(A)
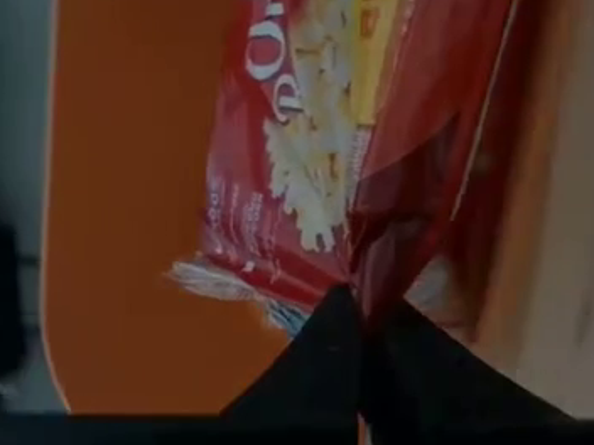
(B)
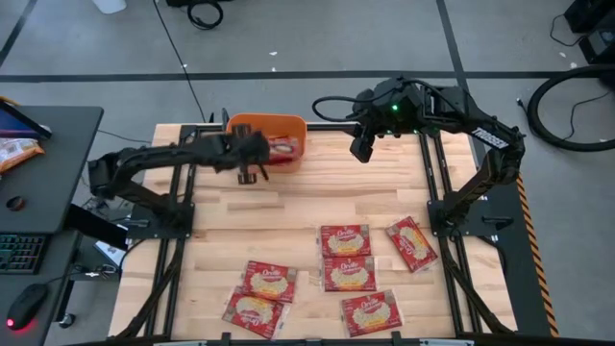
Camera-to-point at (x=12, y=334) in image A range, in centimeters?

221 cm

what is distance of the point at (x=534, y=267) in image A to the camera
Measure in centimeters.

23 cm

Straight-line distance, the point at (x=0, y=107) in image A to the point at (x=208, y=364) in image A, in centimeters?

225 cm

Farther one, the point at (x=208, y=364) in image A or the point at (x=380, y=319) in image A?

the point at (x=208, y=364) in image A

